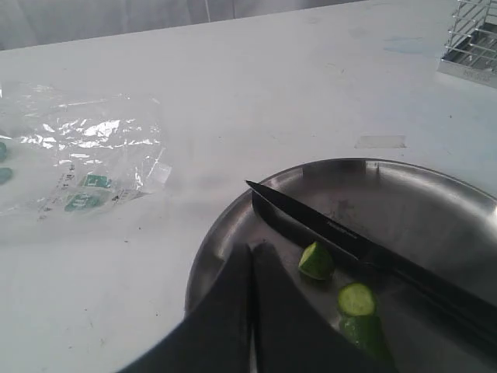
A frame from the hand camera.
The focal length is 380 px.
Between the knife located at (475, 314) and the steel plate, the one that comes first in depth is the knife.
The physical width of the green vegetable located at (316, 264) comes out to 2.3 centimeters.
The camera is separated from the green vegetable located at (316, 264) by 26.3 centimeters.
